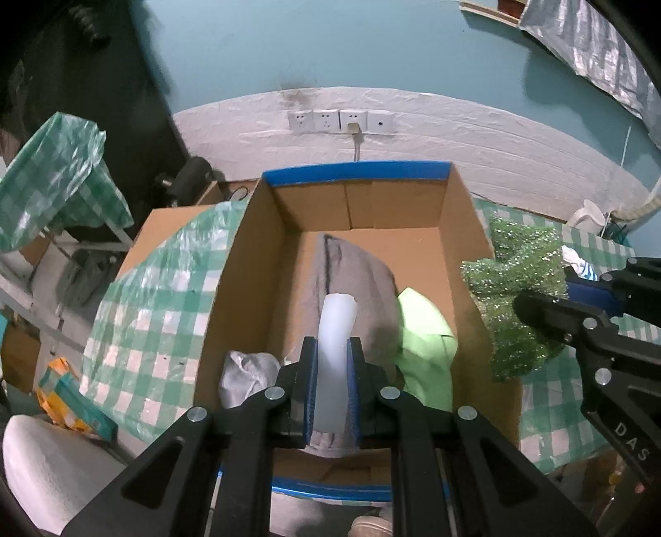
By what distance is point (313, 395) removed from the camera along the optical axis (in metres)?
0.087

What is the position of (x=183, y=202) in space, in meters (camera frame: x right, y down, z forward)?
(-0.525, -0.276, 0.780)

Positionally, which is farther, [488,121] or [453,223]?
[488,121]

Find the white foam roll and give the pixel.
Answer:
(336, 330)

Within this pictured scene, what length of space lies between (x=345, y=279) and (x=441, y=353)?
120 millimetres

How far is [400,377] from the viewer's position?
0.233 meters

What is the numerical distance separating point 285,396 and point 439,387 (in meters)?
0.194

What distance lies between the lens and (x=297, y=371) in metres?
0.091

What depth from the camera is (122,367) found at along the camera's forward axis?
0.890 ft

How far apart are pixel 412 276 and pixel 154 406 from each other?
37.7cm

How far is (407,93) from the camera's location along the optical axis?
55.3 cm

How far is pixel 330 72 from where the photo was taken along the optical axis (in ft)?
1.775

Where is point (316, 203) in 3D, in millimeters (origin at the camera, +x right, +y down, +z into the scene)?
(-16, -95, 309)

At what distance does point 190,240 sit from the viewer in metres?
0.364

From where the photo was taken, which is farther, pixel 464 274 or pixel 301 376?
pixel 464 274

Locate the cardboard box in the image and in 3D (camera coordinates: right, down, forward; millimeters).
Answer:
[462, 231], at (137, -49, 231)

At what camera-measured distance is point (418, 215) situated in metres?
0.308

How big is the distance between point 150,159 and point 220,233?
2.244 ft

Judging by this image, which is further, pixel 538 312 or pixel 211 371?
pixel 211 371
